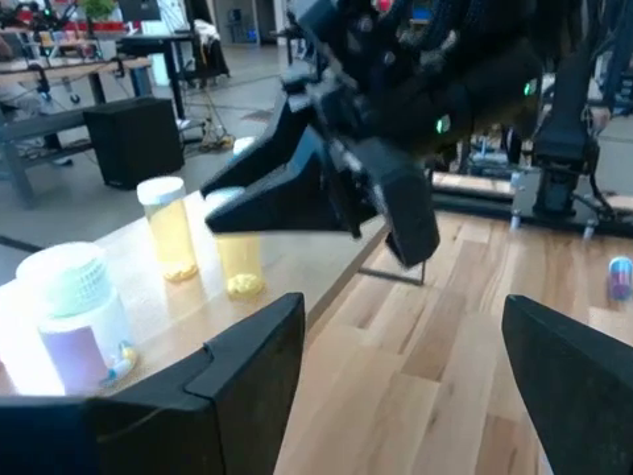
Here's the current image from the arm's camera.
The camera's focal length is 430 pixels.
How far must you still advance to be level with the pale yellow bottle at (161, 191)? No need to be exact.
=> The pale yellow bottle at (161, 191) is 15 centimetres ahead.
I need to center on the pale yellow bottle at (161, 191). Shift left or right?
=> For the pale yellow bottle at (161, 191), it's left.
